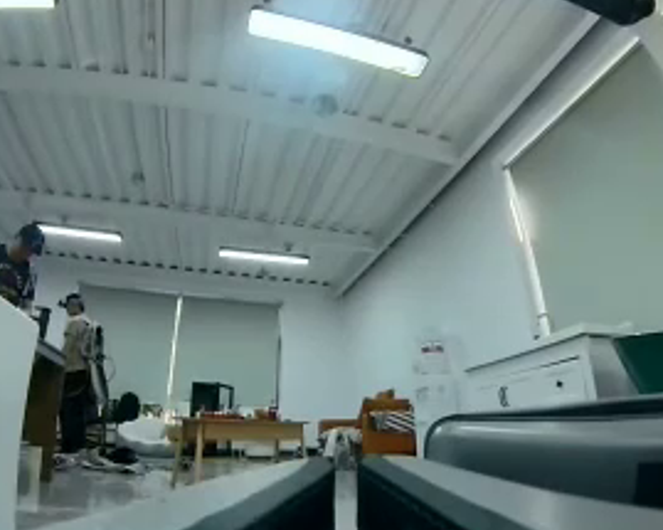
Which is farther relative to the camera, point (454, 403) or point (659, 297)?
point (454, 403)

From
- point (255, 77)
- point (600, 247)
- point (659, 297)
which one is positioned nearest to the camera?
point (659, 297)

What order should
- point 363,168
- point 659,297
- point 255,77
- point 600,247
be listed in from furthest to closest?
point 363,168, point 255,77, point 600,247, point 659,297

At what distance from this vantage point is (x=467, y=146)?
3448 mm

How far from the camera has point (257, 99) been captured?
9.723 ft

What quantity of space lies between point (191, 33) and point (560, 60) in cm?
300.1

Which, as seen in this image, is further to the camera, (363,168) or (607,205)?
(363,168)

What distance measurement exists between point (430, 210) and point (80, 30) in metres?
3.80

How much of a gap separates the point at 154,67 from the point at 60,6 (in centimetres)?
86.6

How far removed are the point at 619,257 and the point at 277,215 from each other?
142.14 inches

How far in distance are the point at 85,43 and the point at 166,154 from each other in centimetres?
135.5

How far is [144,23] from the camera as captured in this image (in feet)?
7.71

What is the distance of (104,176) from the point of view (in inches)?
148.43

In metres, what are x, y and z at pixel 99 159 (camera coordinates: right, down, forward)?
(-2.445, -1.140, 3.536)

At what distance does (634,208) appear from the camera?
206.0 centimetres

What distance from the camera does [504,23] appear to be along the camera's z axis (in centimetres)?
248.4

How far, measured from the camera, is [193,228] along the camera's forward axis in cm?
455.7

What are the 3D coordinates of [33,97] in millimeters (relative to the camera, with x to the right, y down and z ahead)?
(-2700, -1551, 2732)

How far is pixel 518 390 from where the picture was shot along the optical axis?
2.00 meters

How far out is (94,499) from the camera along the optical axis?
1440mm

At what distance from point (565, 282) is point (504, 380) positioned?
97.8 cm

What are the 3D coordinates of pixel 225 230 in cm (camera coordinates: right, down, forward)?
(-134.4, -44.5, 464.3)

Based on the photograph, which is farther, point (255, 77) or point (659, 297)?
point (255, 77)
